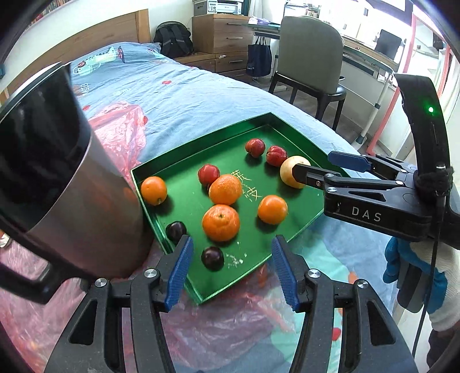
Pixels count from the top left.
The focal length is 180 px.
**Can you estimate how far the tangerine near (226,189) is from the smooth round orange near (221,220)? Tell me briefly.**
Best guess: 4.5 centimeters.

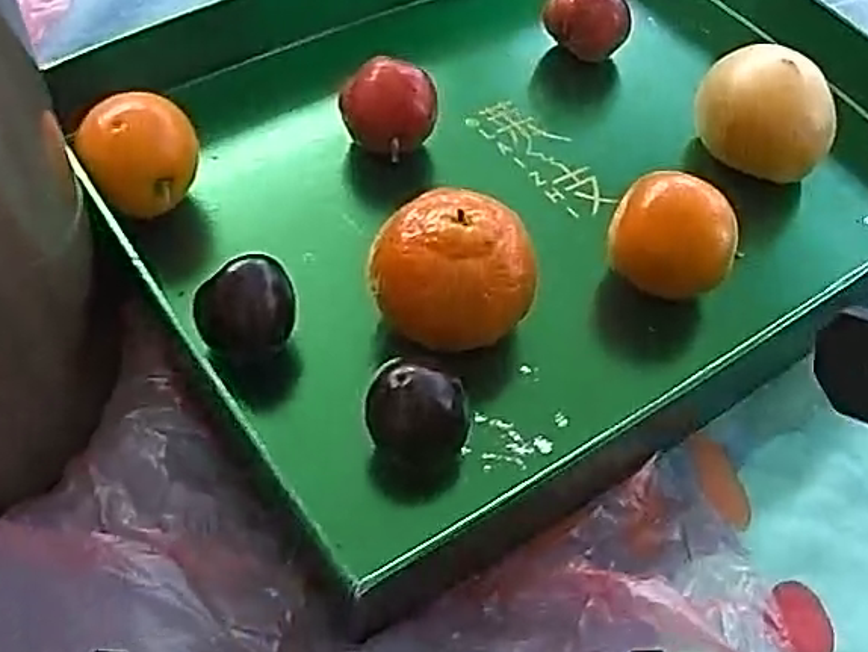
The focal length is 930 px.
**Can you estimate how far the red apple near (384,103) is from the green tray near (604,375)? Tell me briefly.**
Best guess: 11.3 centimeters.

